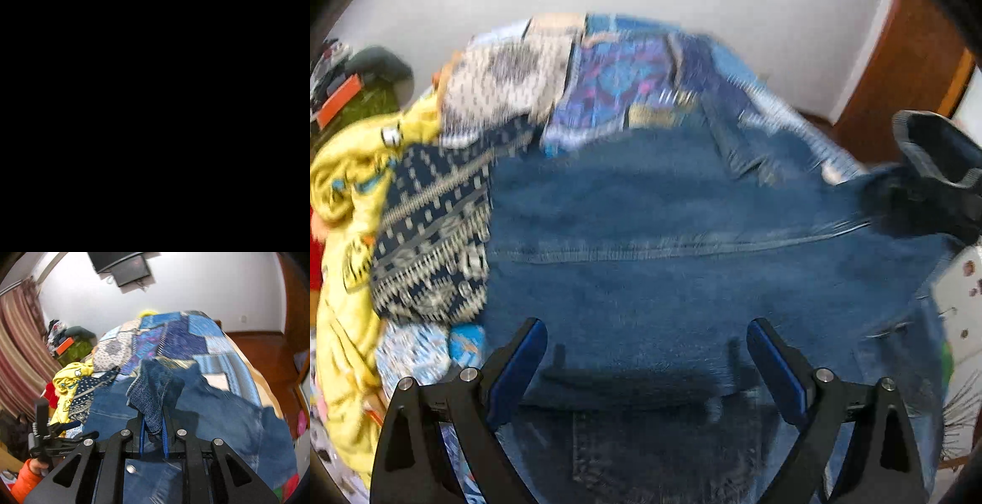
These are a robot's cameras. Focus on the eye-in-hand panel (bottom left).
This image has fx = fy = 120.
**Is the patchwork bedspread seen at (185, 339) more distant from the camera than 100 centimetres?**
no

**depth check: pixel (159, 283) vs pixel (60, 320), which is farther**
pixel (60, 320)

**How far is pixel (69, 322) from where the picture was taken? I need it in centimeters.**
142.4 centimetres

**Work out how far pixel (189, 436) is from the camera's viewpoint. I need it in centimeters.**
7.2 centimetres

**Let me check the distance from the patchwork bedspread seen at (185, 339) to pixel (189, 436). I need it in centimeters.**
52.2 centimetres

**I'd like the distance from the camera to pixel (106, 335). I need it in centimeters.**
71.7 centimetres

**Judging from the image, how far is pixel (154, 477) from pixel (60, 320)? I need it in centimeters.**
228.3 centimetres

